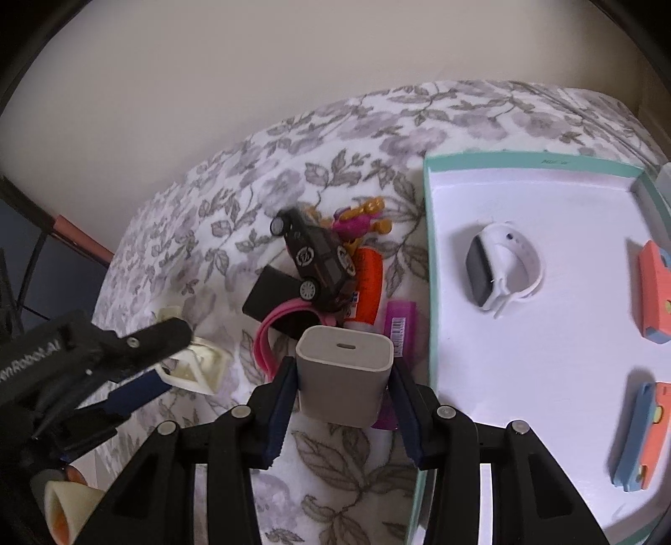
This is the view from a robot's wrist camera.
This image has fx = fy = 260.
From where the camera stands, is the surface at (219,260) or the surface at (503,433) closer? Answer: surface at (503,433)
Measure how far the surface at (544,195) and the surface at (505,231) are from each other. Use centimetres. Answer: 6.7
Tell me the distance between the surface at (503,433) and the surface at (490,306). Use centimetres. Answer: 8.2
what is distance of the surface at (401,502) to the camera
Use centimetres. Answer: 11.8
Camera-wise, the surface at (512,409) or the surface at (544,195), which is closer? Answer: surface at (512,409)
